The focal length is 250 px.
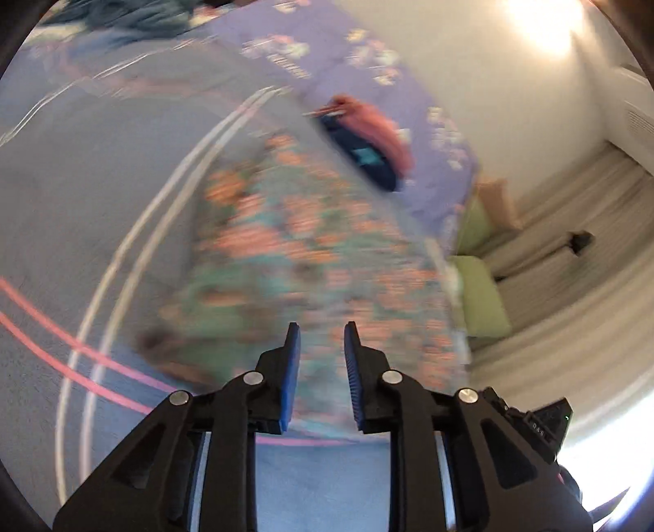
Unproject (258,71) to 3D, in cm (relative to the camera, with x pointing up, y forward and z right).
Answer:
(53.9, 52.8, -18.4)

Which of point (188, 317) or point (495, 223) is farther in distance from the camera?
point (495, 223)

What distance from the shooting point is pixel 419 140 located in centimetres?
103.1

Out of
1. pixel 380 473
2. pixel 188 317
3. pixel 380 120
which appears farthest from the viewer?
pixel 380 120

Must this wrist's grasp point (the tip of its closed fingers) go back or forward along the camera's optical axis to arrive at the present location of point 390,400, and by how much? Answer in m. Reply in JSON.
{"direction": "back", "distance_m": 0.060}

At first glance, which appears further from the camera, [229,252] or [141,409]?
[229,252]

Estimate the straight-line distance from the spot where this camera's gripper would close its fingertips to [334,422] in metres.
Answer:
0.072

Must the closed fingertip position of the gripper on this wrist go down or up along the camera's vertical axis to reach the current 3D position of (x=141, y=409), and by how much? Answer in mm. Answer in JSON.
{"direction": "down", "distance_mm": 26}

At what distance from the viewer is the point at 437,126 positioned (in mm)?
1096

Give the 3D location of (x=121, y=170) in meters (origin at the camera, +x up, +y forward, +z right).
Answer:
(0.065, 0.120, -0.138)

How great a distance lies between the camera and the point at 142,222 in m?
0.115

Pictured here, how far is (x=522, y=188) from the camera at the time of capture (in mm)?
1363

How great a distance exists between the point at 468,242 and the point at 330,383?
62.95 inches

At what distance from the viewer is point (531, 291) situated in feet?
3.617

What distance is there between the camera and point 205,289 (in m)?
0.129

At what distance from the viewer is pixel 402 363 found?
0.246 meters

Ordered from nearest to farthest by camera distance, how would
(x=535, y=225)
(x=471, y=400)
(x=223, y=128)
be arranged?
(x=471, y=400)
(x=223, y=128)
(x=535, y=225)

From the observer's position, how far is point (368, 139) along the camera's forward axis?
0.440 metres

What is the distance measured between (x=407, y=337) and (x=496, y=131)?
160.6cm

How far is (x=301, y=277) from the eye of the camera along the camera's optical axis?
193 mm

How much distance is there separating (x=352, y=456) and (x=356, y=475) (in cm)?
1.7

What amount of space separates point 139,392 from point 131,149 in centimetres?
16.6

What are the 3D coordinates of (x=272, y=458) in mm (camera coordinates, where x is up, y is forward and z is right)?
(-103, 104, -28)

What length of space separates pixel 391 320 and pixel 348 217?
13.4 cm

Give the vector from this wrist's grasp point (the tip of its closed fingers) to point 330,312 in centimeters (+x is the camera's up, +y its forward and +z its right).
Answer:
(-0.1, 6.8, 0.4)

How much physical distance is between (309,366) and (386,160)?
441 mm

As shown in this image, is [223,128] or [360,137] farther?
[360,137]
